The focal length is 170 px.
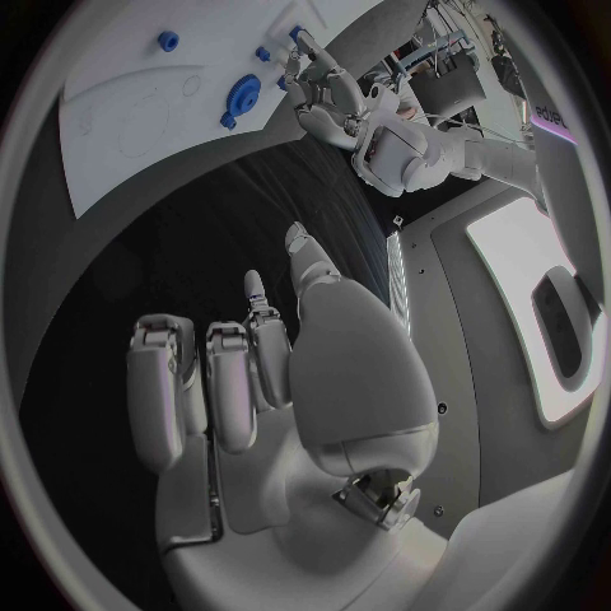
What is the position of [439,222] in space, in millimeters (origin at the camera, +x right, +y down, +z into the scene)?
(2136, -1024, 2011)

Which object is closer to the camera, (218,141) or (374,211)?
(218,141)

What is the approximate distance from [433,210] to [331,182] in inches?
81.69

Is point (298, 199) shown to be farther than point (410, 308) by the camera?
No

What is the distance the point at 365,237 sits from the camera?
6.343ft

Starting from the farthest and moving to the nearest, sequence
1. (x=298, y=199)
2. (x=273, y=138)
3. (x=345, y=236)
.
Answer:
1. (x=345, y=236)
2. (x=298, y=199)
3. (x=273, y=138)

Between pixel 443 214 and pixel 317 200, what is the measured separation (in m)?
2.305

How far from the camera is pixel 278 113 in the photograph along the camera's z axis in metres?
0.327

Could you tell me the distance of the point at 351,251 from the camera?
4.960 ft

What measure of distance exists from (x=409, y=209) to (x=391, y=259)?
0.827 meters

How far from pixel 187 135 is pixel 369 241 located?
2.171 metres

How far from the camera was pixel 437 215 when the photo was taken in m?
2.115

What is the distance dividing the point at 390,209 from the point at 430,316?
5.672 ft

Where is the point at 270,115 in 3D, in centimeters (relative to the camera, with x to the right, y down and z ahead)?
(-6.9, -34.5, 29.4)

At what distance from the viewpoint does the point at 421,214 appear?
2.377 m

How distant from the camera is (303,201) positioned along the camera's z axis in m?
1.092

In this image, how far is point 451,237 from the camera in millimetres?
1720

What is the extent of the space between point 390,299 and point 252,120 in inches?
89.42

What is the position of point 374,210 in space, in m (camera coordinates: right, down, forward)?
(1.268, -1.300, 2.616)

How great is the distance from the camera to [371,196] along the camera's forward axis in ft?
8.238

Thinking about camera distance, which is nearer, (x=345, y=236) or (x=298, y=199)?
(x=298, y=199)

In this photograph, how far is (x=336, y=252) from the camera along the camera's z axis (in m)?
1.277

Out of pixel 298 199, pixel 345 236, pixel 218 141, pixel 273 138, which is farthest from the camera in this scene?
pixel 345 236
